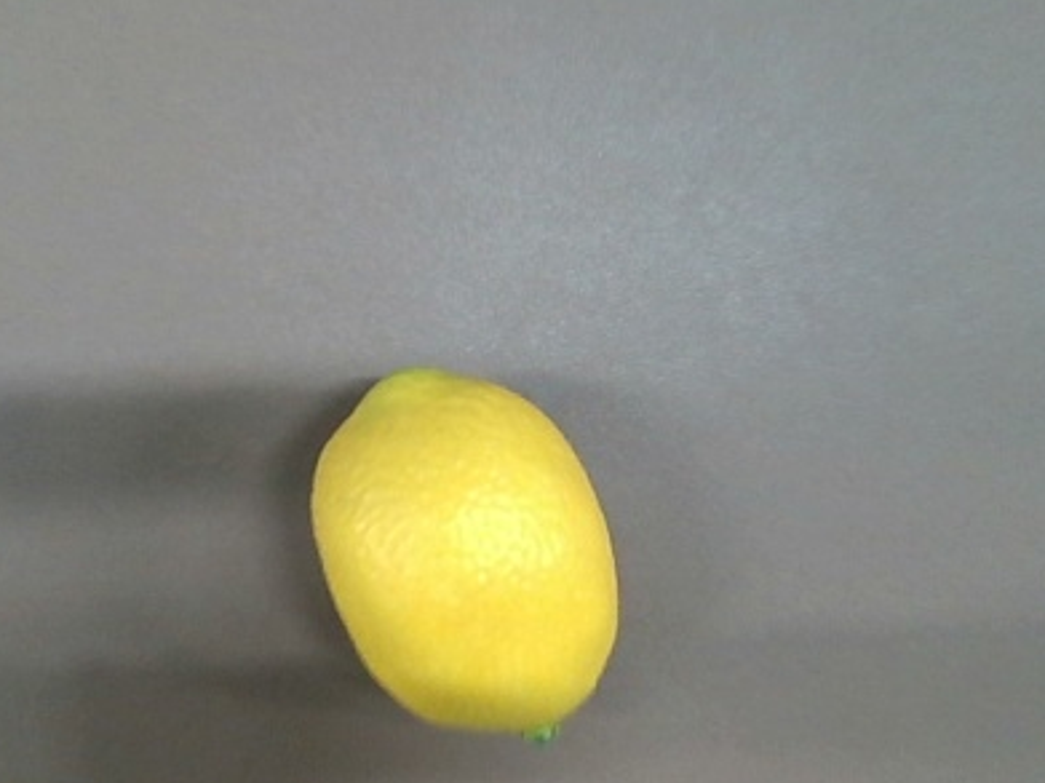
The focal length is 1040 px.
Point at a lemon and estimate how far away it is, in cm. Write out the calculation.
Position in the image: (455, 509)
Endpoints: (389, 378), (548, 735)
Span in the image = sqrt((548 - 389)^2 + (735 - 378)^2) = 391 px
True span: about 8.6 cm
Distance = focal length * true span / span in the image = 1040 * 8.6 / 391 = 22.9 cm
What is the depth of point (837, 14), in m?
0.251
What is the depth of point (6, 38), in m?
0.257
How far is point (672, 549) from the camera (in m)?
0.265
